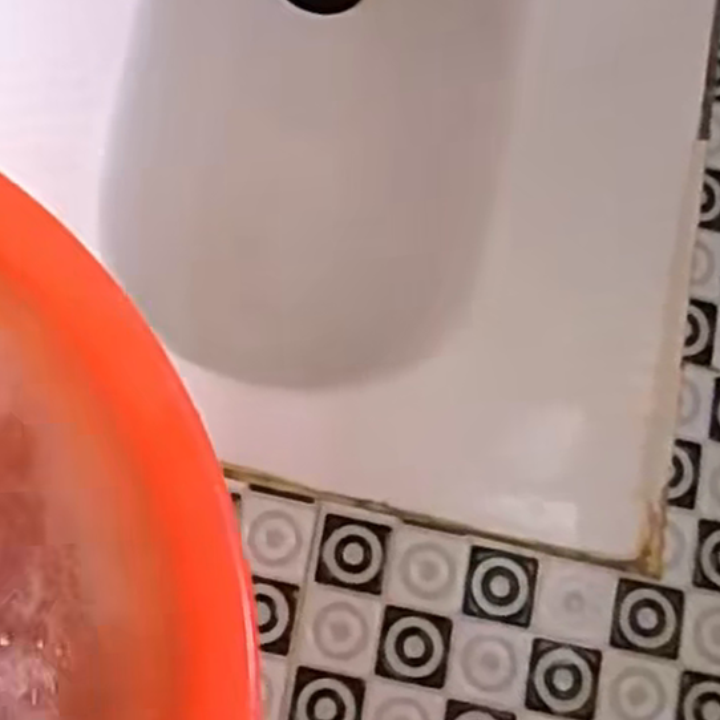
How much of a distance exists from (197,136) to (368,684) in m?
0.36

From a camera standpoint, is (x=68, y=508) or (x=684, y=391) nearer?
(x=68, y=508)

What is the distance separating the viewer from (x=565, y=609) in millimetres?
517

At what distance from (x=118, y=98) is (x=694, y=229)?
0.34 m

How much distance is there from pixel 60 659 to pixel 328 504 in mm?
151

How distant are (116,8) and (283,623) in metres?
0.37

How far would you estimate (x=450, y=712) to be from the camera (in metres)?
0.50

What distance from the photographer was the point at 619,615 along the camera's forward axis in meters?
0.52

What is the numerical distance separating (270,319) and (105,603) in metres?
0.30

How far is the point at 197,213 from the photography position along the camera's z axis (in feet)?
2.16

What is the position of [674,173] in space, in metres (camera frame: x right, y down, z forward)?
(0.162, -0.100, 0.573)

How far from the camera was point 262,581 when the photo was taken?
487 mm

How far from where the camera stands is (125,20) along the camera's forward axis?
1.969 ft

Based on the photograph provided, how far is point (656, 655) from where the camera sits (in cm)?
52.5

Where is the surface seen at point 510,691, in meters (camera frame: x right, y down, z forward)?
(0.068, 0.157, 0.505)

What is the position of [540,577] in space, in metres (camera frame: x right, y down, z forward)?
(0.083, 0.105, 0.517)

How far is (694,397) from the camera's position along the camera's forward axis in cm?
55.1

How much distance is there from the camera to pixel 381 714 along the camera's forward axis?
489mm

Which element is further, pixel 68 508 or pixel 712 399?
pixel 712 399

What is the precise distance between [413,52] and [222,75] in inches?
4.93
